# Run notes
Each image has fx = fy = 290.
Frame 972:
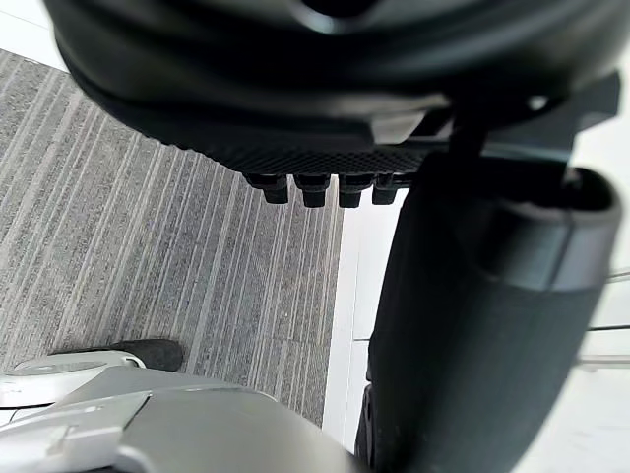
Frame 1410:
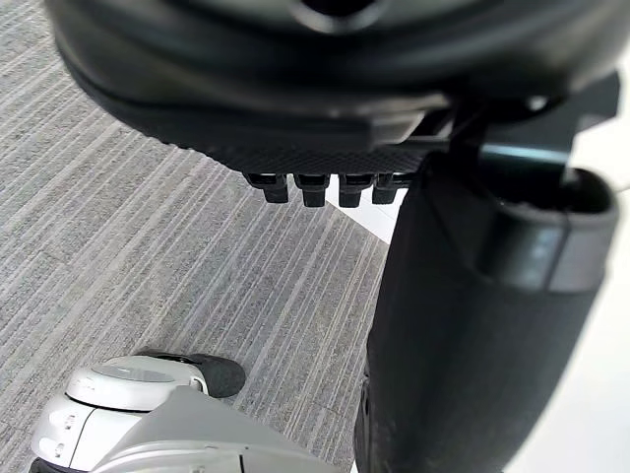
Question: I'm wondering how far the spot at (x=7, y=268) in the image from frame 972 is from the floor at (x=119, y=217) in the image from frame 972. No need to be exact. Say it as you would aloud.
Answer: seven inches

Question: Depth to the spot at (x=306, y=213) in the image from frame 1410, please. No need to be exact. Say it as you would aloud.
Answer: twenty-eight inches

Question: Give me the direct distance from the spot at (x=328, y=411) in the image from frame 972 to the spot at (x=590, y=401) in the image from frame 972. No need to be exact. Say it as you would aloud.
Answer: nineteen inches

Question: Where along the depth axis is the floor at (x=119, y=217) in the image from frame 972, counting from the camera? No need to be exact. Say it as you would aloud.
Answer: twenty-one inches

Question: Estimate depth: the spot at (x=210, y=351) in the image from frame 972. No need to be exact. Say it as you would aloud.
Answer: twenty-two inches

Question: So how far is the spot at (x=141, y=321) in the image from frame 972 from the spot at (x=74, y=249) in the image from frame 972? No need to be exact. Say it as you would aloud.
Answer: seven inches

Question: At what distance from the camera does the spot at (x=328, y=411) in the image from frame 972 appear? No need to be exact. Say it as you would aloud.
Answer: twenty-four inches

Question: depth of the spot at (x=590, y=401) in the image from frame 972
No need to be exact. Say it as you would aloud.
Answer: nine inches

